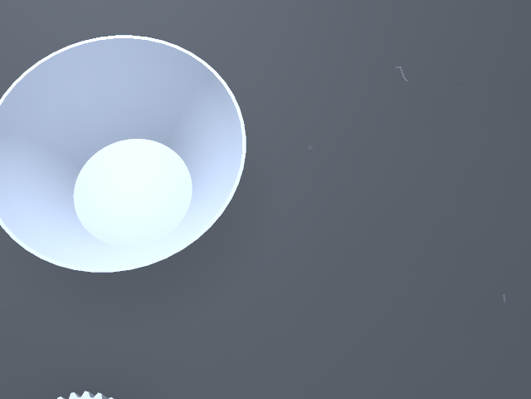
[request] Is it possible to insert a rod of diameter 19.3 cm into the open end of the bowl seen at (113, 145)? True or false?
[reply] False.
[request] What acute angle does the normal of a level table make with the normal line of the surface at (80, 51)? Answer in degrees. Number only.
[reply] 70
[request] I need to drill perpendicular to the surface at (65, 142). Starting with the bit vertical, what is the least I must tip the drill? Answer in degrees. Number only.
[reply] 59
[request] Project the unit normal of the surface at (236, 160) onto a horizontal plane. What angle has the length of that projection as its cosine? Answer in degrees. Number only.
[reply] 22
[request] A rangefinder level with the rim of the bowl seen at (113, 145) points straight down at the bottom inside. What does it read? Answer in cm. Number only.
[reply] 5.4
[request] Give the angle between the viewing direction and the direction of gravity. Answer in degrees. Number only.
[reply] 23
